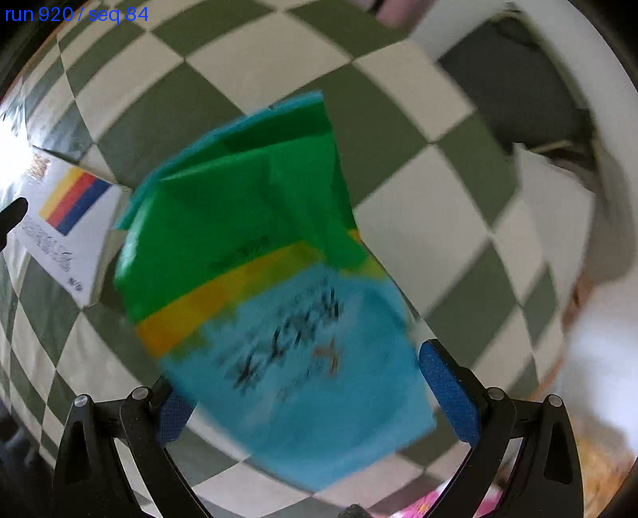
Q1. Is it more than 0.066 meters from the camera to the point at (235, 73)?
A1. Yes

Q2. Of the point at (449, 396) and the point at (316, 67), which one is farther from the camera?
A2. The point at (316, 67)

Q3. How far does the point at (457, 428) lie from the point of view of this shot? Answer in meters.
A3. Approx. 0.066 meters

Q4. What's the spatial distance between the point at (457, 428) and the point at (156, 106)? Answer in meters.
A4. Approx. 0.233 meters

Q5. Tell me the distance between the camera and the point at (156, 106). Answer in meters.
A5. Approx. 0.104 meters

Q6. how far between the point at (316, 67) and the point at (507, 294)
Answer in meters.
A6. Approx. 0.220 meters

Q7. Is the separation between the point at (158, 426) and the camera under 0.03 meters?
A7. No

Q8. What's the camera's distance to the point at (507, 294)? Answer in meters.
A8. Approx. 0.156 meters

